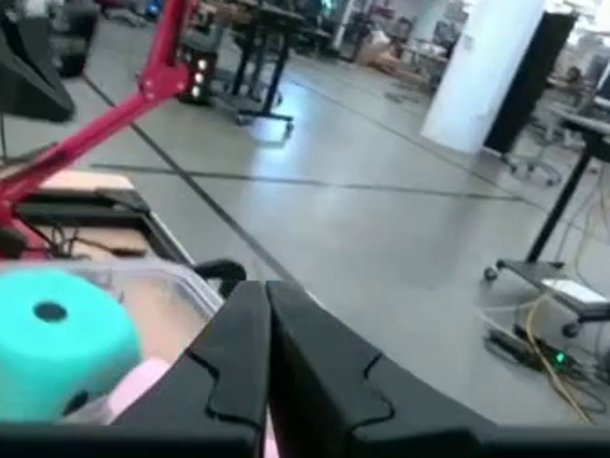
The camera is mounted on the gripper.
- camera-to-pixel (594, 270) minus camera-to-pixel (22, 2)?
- 3.26 m
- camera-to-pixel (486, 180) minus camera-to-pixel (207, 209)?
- 2.53 m
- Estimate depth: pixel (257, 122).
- 5.12 m
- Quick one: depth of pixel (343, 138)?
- 5.41 m
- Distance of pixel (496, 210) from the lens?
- 5.00 m
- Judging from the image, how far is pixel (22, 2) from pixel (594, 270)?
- 3.73 m
